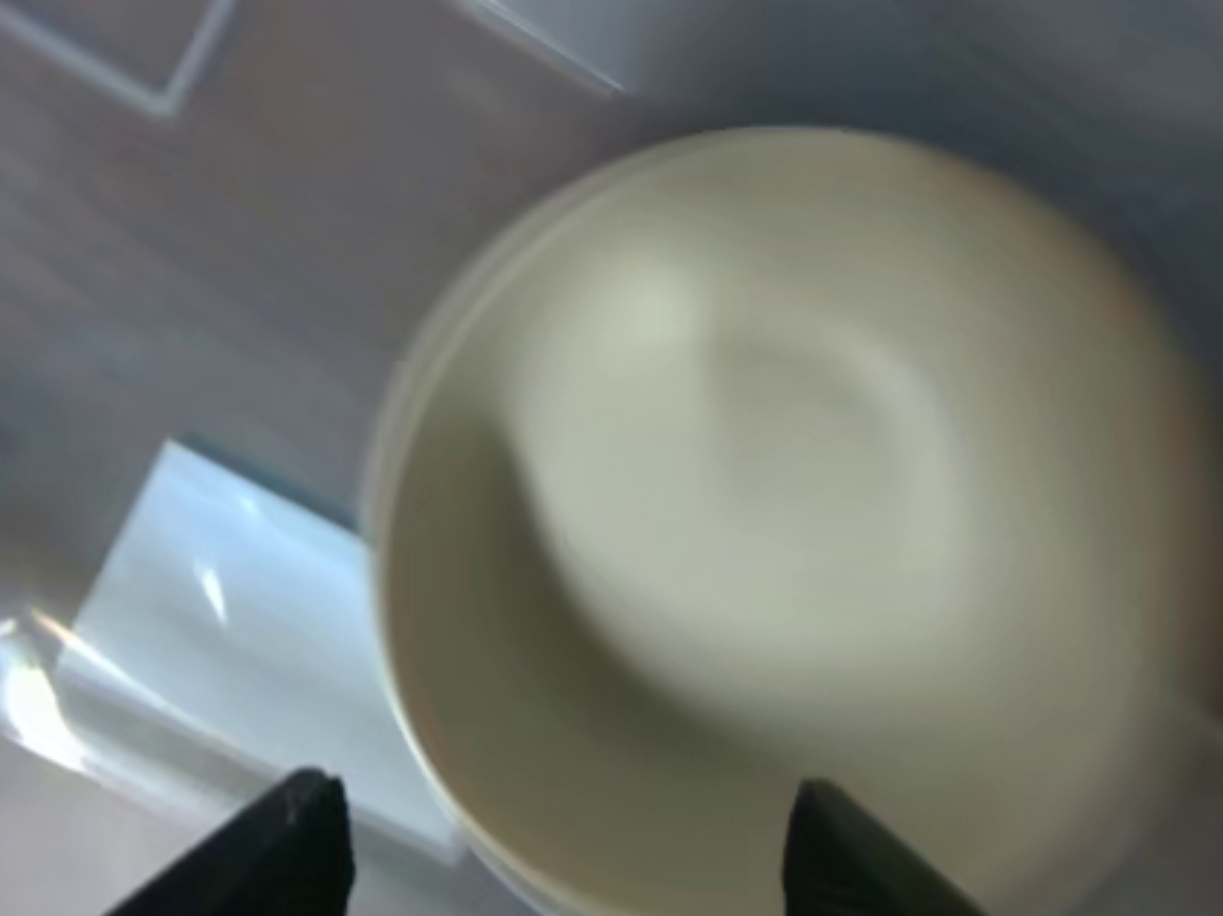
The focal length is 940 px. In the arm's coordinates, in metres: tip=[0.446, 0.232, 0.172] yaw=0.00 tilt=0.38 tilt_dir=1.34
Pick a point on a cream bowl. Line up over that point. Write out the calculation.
Cream bowl: pixel (799, 512)
Where the gripper would land: (509, 629)
Gap right in the image: about 0.071 m
Gap up in the image: about 0.026 m
Image right, in the arm's axes = (cos(yaw), sin(yaw)) = (cos(0.00), sin(0.00)) = (1.000, 0.000)
Image up, in the arm's axes = (-sin(yaw), cos(yaw)) = (0.000, 1.000)
Move = gap right * image right + gap up * image up = 0.071 * (1.000, 0.000) + 0.026 * (0.000, 1.000) = (0.071, 0.026) m
New position = tip + move = (0.446, 0.232) + (0.071, 0.026) = (0.517, 0.258) m
Length of the move = sqrt(0.071^2 + 0.026^2) = 0.076 m
Lined up to begin with (within 0.02 m)? 0.076 >= 0.02, so no
